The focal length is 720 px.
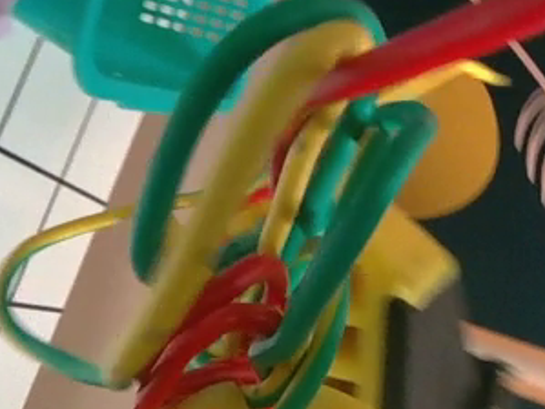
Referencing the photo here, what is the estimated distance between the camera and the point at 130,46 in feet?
1.712

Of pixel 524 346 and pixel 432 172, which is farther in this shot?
pixel 432 172

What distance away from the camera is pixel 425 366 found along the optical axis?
150 millimetres

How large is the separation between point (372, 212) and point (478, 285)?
0.600m

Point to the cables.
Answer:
[236,314]

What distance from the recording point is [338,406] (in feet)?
0.281

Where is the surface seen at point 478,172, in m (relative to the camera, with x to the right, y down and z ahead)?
(0.190, -0.030, 0.668)

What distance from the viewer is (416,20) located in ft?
2.317

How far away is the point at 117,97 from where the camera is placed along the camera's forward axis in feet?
1.246

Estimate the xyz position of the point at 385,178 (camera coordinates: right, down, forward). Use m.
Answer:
(0.012, -0.003, 0.077)

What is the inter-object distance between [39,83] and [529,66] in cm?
44.8

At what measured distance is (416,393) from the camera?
0.144m

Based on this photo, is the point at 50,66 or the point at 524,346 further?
the point at 524,346

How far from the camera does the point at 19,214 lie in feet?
1.705

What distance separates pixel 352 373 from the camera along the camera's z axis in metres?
0.143

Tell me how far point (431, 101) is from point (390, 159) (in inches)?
24.94

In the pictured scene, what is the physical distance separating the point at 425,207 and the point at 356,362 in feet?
1.776
